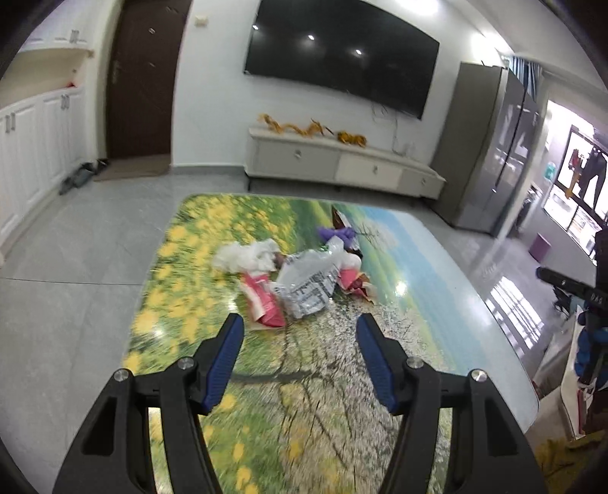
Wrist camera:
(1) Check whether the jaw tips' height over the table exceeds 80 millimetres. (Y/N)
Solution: Y
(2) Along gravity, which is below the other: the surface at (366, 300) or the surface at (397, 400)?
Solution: the surface at (366, 300)
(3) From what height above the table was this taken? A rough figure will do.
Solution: 222 millimetres
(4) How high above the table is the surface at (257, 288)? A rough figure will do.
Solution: 27 millimetres
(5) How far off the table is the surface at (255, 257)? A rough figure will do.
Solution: 27 millimetres
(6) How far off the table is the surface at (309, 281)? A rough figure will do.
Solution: 25 millimetres
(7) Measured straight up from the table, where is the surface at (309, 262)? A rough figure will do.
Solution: 43 millimetres
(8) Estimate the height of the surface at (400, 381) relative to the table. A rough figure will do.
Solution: 153 millimetres
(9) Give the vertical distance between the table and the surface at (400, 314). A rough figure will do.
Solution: 0 millimetres
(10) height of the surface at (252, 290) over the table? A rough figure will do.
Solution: 25 millimetres
